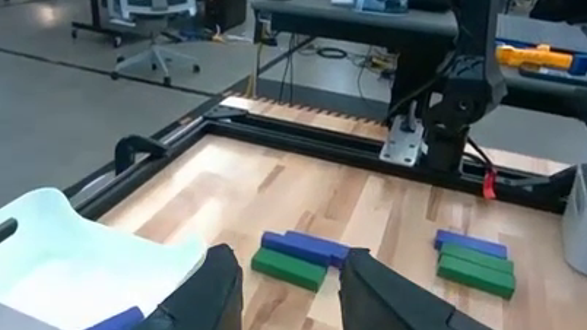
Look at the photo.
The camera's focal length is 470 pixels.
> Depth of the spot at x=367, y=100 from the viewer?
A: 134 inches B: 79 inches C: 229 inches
A
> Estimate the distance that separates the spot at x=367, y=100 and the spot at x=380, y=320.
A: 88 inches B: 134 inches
B
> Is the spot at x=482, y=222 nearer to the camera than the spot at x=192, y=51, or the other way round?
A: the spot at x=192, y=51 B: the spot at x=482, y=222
B
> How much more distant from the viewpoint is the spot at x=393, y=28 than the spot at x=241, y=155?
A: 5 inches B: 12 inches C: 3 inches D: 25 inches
B
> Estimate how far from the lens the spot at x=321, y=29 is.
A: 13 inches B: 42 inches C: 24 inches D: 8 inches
B
